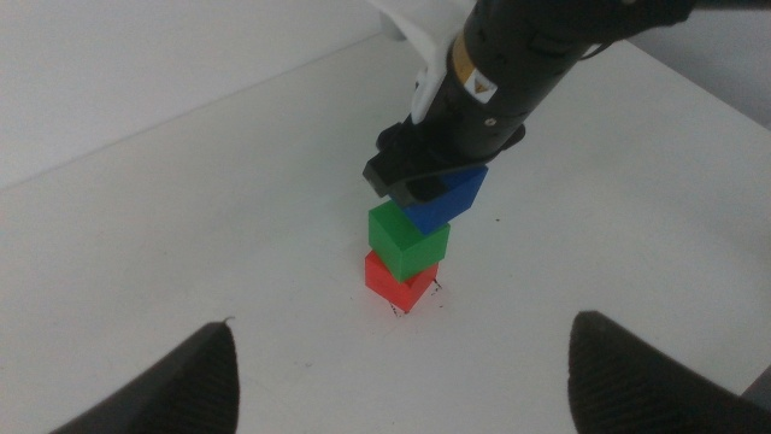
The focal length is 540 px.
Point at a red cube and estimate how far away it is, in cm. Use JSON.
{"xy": [402, 293], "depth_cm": 50.0}
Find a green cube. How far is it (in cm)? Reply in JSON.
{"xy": [411, 251], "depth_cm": 44.6}
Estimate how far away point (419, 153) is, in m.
0.34
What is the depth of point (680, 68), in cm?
84.9
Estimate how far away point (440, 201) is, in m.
0.39
